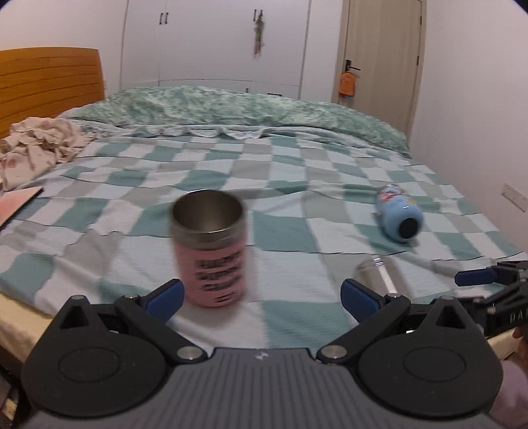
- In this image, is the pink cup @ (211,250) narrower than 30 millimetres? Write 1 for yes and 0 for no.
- 0
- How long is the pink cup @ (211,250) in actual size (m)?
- It comes to about 0.130 metres.
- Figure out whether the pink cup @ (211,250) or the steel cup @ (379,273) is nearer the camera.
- Looks like the pink cup.
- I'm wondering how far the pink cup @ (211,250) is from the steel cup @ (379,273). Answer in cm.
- Around 19.8 centimetres, point to point.
